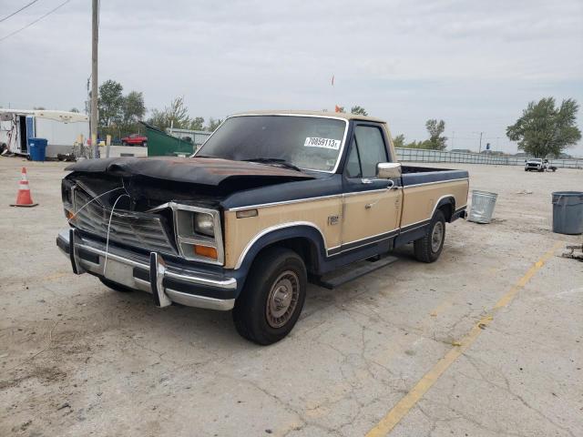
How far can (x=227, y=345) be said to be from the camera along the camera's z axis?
146 inches

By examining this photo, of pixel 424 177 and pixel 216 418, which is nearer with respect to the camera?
pixel 216 418

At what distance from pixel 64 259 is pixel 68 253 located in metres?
2.26

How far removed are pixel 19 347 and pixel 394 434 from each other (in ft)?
9.65

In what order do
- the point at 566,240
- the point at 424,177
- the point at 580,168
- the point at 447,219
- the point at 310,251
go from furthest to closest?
the point at 580,168
the point at 566,240
the point at 447,219
the point at 424,177
the point at 310,251

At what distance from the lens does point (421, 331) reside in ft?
13.8

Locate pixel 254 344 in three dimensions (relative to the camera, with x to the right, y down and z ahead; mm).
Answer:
(-311, 1065, 3715)

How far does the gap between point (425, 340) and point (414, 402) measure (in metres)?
1.06

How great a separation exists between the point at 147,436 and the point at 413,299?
336 centimetres

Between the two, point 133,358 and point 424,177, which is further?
point 424,177

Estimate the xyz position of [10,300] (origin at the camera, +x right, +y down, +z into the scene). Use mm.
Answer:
(-2828, 829, 4430)

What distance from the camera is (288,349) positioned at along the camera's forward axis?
370cm

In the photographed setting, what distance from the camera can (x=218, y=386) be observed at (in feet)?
10.2

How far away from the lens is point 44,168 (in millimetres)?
18391

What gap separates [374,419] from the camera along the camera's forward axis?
284cm

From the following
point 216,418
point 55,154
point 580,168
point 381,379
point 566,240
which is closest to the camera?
point 216,418

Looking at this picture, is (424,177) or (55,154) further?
(55,154)

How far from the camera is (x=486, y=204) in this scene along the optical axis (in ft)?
33.6

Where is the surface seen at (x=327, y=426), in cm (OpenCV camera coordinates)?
(22, 129, 274)

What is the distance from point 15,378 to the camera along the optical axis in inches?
122

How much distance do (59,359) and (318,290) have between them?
2.78 m

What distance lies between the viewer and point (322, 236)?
3.98 m

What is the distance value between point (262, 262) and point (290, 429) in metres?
1.25
